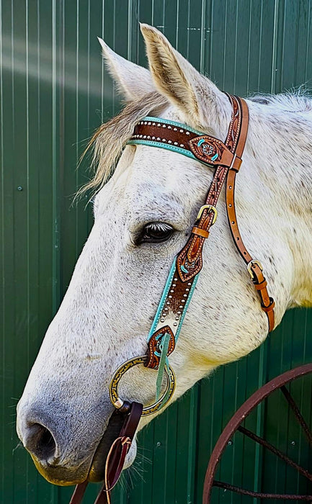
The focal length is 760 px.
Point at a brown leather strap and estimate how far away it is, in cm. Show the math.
Location: (234, 225)
Endpoints: (228, 95), (269, 330)
Apparent size = √((269 - 228)² + (330 - 95)²) = 239 px
Real size ≈ 30.0 cm
Depth = focal length × real size / apparent size = 760 × 30.0 / 239 = 95.4 cm
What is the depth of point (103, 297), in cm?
93.2
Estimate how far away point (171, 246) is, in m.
0.939
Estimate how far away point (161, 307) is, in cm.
93.7
